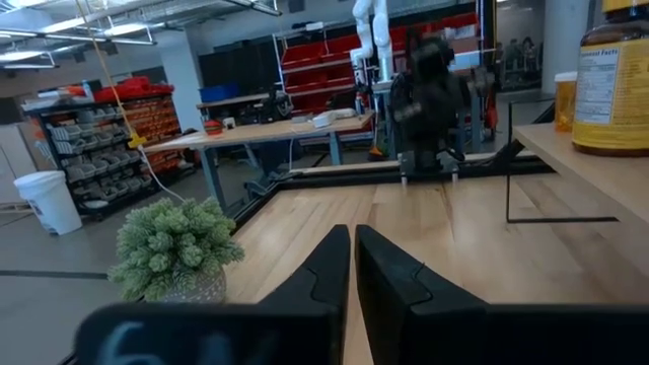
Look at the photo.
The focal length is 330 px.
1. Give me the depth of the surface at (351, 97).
Around 336.9 centimetres.
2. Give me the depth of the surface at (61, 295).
Around 227.0 centimetres.
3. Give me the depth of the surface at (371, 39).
Around 289.0 centimetres.
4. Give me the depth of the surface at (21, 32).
Around 447.4 centimetres.
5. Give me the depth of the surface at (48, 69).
Around 514.7 centimetres.
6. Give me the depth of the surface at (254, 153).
Around 374.1 centimetres.
